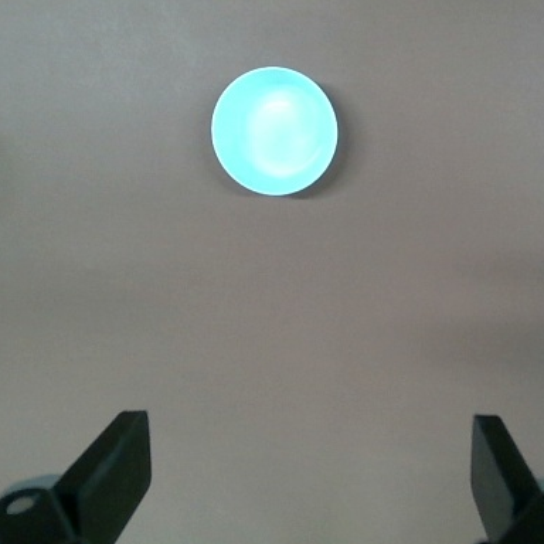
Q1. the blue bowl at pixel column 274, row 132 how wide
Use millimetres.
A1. 121 mm

